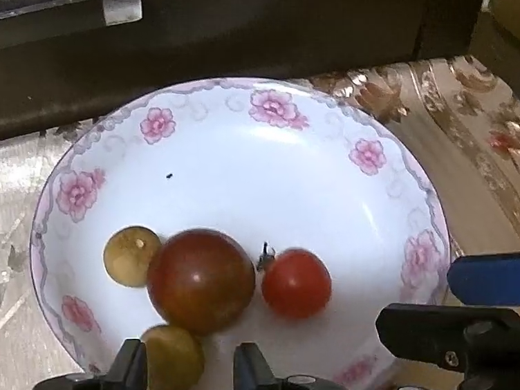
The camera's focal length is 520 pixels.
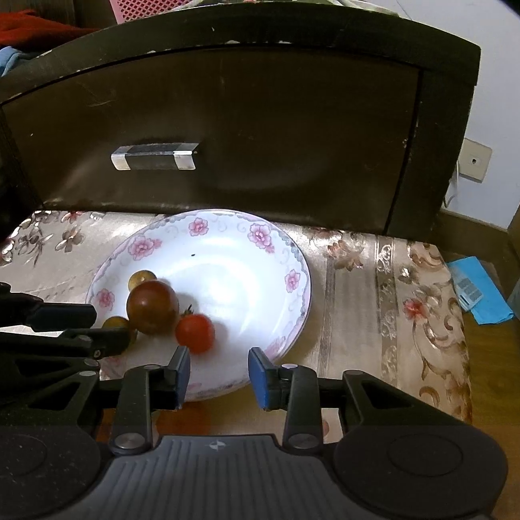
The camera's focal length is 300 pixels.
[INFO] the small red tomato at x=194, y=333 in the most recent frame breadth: 1.1 inches.
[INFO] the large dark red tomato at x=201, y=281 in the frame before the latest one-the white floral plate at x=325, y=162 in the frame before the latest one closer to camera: The large dark red tomato.
